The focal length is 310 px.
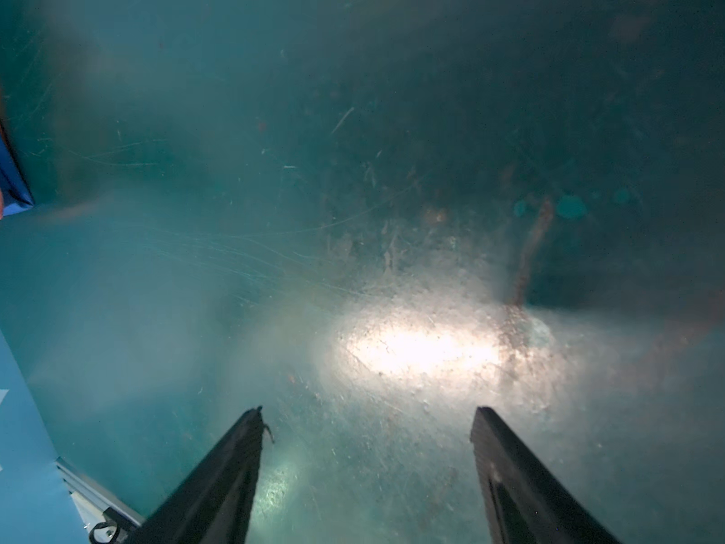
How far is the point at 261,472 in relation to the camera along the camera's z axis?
0.797 ft

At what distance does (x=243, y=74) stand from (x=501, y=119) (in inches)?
4.63

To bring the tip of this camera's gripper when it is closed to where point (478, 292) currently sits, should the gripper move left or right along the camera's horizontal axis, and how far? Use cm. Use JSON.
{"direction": "right", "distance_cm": 4.8}

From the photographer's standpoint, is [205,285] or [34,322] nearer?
[205,285]

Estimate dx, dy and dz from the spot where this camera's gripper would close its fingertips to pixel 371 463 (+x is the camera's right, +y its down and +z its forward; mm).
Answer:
(7, 58, 86)

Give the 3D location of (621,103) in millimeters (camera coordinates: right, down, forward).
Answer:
(75, -46, 87)

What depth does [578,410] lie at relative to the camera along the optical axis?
0.120m

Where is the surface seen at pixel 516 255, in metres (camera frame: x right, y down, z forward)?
(0.056, -0.006, 0.112)

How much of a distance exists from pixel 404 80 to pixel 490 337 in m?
0.100

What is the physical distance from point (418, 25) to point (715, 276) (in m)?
0.118

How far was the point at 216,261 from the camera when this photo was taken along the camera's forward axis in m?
0.191

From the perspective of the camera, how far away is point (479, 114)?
104 mm

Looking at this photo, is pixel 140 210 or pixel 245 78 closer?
pixel 245 78

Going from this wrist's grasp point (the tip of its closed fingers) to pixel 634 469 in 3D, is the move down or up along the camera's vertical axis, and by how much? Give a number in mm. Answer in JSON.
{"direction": "down", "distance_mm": 22}

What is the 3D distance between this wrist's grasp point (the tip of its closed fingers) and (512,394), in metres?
0.073

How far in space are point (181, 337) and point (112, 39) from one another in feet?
0.619

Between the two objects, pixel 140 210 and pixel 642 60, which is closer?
pixel 642 60

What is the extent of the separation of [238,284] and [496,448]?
15.8 cm

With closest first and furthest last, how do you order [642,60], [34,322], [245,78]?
[642,60] < [245,78] < [34,322]

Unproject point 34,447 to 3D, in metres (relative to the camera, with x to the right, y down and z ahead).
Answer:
(-0.614, 0.306, 0.577)

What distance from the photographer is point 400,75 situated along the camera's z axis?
0.363ft

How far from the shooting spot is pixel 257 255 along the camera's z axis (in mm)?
173

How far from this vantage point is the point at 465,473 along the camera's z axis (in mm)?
153

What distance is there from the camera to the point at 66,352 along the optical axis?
0.376m

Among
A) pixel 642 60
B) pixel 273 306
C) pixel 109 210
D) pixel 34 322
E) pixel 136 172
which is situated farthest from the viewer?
pixel 34 322

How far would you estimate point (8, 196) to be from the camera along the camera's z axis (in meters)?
0.281

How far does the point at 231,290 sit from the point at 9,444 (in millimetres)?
712
